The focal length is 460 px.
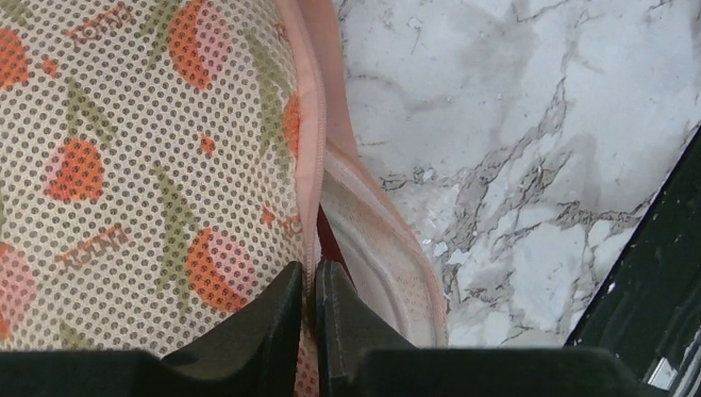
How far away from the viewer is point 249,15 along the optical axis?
0.532ft

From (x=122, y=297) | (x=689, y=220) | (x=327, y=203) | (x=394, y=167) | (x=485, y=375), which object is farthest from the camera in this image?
(x=689, y=220)

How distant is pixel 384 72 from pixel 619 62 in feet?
0.451

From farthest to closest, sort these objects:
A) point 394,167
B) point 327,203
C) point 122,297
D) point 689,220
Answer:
point 689,220 > point 394,167 > point 327,203 > point 122,297

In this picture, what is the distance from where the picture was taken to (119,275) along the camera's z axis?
0.453ft

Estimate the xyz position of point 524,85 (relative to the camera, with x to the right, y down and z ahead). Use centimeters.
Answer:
(9.4, -6.0, 25.3)

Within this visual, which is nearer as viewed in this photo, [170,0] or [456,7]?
[170,0]

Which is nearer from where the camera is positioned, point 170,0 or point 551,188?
point 170,0

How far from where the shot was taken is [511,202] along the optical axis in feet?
0.799

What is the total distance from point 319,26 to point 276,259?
13.3 centimetres

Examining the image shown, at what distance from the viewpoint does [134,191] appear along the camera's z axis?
0.144m

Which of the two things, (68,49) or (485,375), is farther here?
(68,49)

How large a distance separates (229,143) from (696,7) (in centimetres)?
29.0

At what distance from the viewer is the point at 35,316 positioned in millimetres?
135

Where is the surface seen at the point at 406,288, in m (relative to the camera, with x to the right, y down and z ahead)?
(0.024, 0.038, 0.196)

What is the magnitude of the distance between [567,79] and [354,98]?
0.120m

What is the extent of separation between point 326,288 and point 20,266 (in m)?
0.098

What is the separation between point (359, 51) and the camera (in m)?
0.237

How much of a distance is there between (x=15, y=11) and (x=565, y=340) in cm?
27.6

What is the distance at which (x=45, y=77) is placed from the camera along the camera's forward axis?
14.4 centimetres

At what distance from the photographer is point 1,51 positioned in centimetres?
14.6

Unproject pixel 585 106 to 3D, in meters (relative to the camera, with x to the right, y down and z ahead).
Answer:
(0.129, -0.050, 0.259)

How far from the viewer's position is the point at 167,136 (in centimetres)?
14.9
